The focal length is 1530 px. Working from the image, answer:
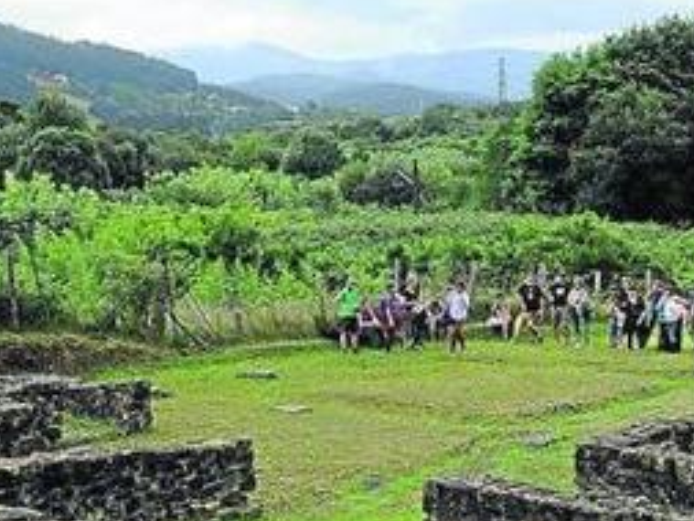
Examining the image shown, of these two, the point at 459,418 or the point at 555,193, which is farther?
the point at 555,193

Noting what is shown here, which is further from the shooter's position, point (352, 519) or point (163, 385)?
point (163, 385)

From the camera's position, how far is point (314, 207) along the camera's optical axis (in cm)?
6987

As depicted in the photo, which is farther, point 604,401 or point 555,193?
point 555,193

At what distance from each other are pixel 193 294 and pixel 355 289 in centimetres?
377

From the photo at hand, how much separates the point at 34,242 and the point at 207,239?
5.64 meters

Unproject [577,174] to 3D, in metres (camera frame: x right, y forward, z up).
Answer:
(9.66, 65.05, 3.63)

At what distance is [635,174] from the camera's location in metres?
63.7

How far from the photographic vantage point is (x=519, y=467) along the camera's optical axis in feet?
68.6

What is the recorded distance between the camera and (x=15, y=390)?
23.6 meters

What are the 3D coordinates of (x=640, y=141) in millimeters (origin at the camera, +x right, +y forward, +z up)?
(11895, 62996, 4849)

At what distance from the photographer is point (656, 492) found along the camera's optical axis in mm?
17741

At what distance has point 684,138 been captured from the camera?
2496 inches

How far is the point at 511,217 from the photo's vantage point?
57.9 metres

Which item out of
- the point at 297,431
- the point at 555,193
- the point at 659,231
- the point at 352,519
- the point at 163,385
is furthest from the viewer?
the point at 555,193

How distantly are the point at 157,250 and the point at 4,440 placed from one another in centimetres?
1540

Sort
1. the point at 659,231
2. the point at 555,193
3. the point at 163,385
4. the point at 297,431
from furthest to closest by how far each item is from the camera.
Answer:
the point at 555,193
the point at 659,231
the point at 163,385
the point at 297,431

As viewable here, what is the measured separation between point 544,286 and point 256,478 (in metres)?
20.2

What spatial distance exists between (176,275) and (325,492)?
16.5 meters

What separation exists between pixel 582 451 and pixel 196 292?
1866 centimetres

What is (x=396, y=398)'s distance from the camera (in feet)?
88.3

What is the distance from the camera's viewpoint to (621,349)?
34.9 m

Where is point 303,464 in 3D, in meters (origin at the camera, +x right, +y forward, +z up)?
(-0.61, 21.10, -2.81)
